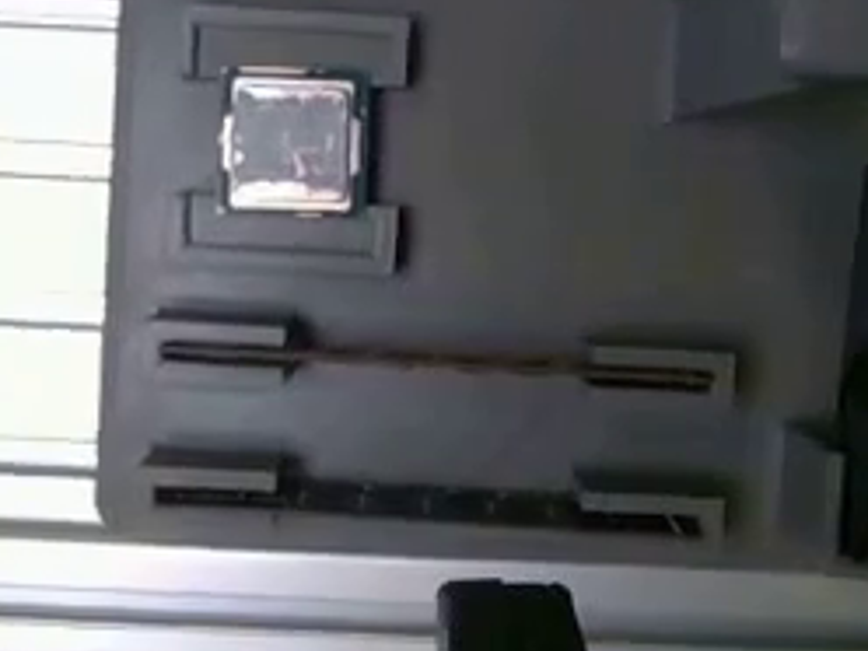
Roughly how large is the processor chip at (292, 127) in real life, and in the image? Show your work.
True size ≈ 3.4 cm
Opposite edges: (292, 71), (292, 211)
Apparent size = 211 - 71 = 140 px
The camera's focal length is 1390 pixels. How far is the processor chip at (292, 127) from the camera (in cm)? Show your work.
Depth = focal length * true size / apparent size = 1390 * 3.4 / 140 = 33.8 cm
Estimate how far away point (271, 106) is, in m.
0.341
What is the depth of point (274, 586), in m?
0.368
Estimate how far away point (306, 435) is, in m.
0.356
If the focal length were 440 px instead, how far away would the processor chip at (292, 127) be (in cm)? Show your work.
Depth = focal length * true size / apparent size = 440 * 3.4 / 140 = 10.7 cm
